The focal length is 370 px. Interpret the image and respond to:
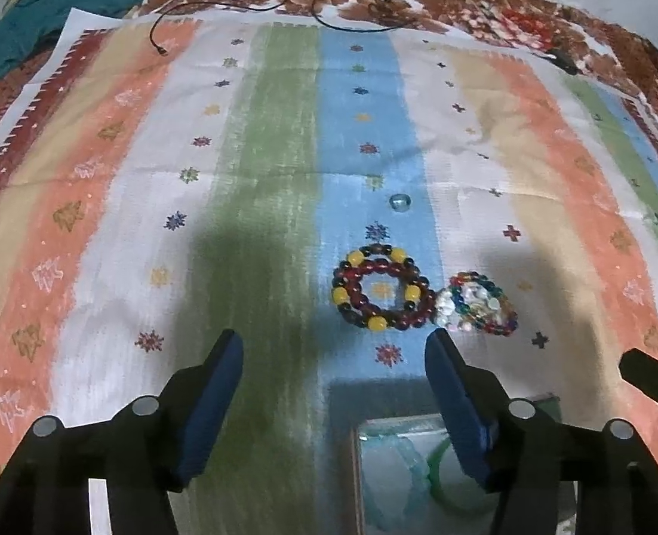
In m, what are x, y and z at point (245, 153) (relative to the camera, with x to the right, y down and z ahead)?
(-0.090, -0.121, 0.372)

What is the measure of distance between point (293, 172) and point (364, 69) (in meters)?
0.24

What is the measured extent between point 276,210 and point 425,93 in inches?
11.74

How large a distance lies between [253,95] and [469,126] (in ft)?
0.94

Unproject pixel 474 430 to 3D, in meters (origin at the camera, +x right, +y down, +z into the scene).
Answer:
(0.032, 0.037, 0.072)

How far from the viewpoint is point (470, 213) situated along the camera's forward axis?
35.6 centimetres

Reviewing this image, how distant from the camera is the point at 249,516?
0.656ft

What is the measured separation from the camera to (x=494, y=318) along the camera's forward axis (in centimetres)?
29.9

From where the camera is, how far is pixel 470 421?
7.5cm

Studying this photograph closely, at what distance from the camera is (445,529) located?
0.21 metres

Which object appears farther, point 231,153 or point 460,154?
point 460,154

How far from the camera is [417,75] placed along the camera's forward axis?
49.0 centimetres

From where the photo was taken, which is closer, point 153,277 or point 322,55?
point 153,277

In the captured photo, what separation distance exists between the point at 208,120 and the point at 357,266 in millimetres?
254

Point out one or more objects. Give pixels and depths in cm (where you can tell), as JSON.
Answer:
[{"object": "open wooden box", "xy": [369, 528]}, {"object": "floral bedspread", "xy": [506, 8], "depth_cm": 65.1}, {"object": "small clear glass bead", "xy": [399, 202]}, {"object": "green bangle", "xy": [433, 474]}]

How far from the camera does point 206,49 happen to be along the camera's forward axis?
0.48 m

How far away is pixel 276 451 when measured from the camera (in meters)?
0.23

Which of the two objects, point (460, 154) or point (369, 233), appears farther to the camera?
point (460, 154)
